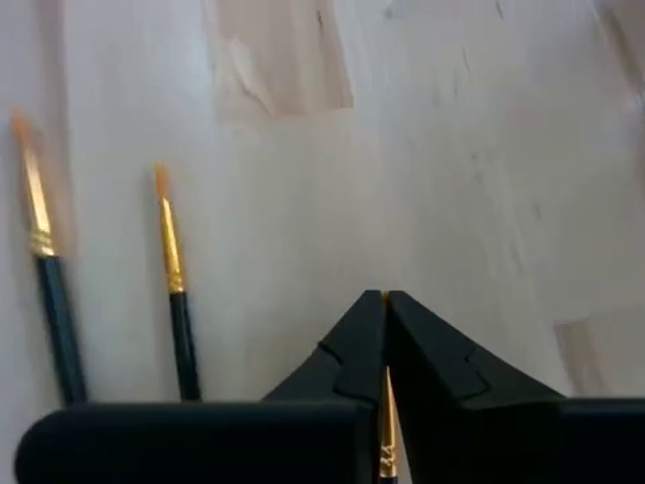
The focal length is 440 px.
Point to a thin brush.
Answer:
(387, 430)

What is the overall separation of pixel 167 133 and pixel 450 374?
11.0 centimetres

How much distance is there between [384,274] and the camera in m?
0.13

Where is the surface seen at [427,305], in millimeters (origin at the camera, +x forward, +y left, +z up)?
(126, -31, -19)

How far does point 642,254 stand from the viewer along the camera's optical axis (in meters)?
0.13

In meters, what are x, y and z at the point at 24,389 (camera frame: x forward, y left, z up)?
(0.118, 0.077, -0.038)

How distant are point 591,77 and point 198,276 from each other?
0.482 feet

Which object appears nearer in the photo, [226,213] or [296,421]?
[296,421]

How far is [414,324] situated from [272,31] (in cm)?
11.0

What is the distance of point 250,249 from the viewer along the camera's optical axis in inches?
5.04

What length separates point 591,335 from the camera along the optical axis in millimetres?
125

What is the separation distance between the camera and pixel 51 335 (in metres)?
0.12

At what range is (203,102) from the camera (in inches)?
5.43

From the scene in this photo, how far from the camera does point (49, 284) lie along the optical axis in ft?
0.40

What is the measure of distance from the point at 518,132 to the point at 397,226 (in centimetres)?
5.3

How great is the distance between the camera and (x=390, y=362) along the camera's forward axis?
0.304 ft

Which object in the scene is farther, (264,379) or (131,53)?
(131,53)

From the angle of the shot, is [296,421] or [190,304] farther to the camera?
[190,304]
